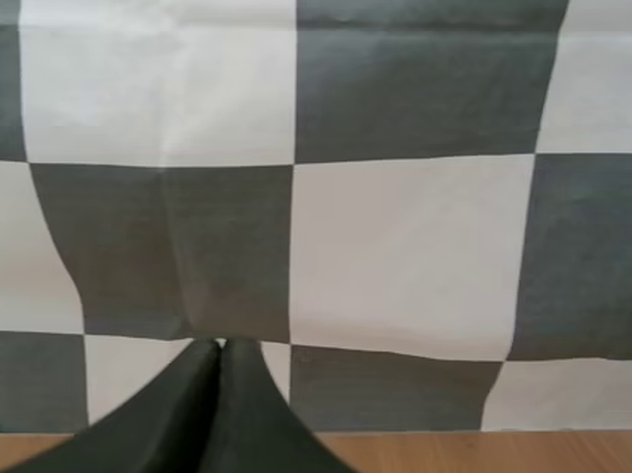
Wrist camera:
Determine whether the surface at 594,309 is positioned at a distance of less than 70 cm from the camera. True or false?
true

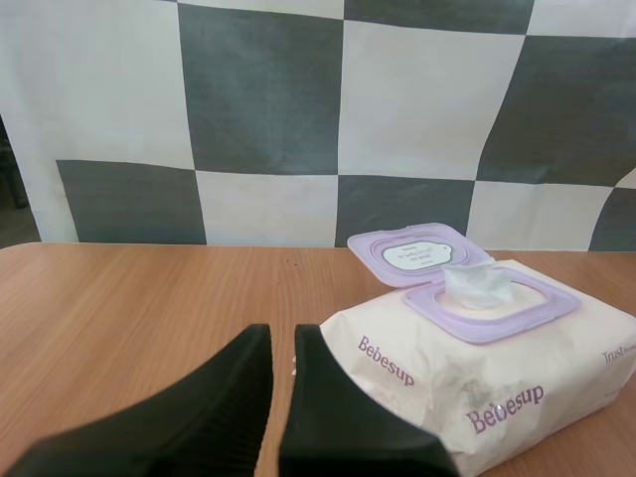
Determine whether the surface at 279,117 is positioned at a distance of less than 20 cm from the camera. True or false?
false

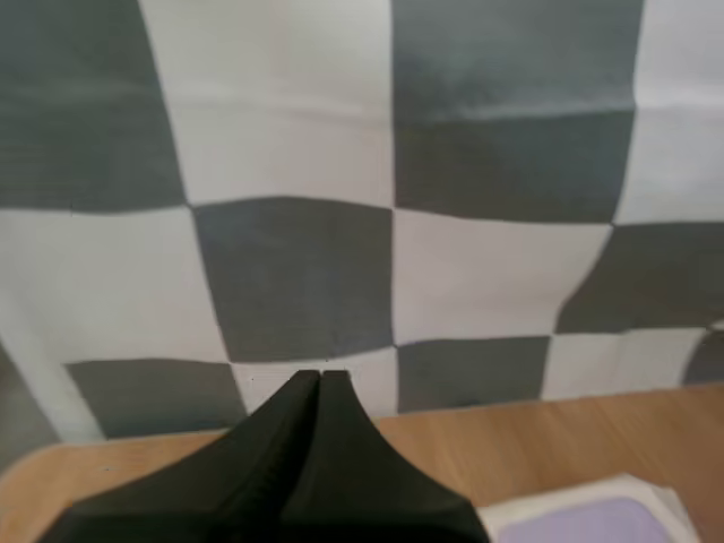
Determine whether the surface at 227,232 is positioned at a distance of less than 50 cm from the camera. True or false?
true

